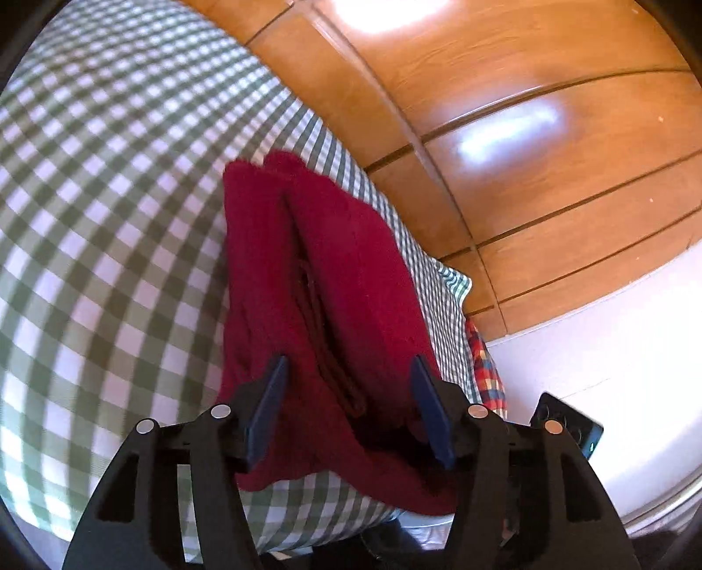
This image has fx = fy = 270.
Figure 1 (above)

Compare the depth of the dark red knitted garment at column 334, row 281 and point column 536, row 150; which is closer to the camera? dark red knitted garment at column 334, row 281
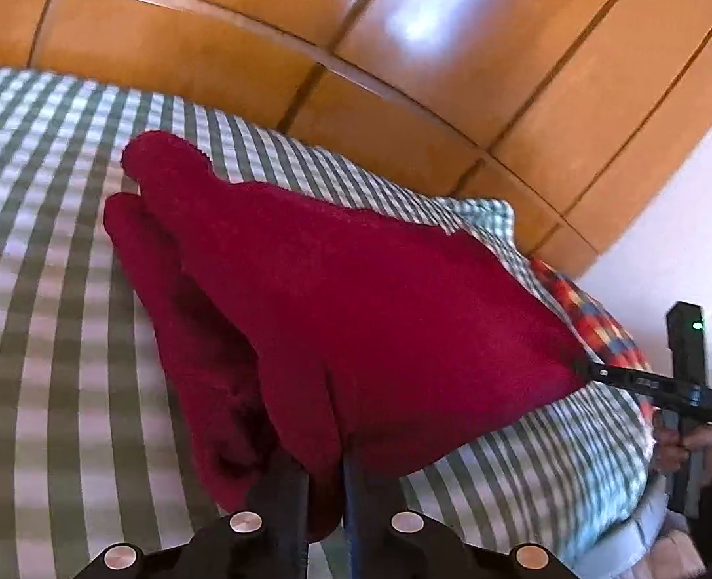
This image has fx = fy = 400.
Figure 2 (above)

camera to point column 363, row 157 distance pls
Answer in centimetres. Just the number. 69.3
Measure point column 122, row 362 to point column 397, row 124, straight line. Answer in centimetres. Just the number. 62.1
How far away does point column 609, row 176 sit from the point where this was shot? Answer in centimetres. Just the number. 98.5
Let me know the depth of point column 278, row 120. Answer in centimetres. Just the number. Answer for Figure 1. 31.8
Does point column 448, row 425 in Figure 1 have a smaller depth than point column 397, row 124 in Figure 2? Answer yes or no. Yes
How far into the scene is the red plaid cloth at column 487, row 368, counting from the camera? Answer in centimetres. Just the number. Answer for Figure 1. 80.2
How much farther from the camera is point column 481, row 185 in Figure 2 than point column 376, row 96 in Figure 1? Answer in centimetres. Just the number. 41.3
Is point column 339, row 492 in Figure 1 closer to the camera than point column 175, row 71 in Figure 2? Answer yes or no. Yes
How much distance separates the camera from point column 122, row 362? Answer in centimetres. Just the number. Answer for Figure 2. 16.8
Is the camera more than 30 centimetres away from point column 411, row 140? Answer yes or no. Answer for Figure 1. Yes
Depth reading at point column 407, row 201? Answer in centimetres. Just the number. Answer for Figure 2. 64.5
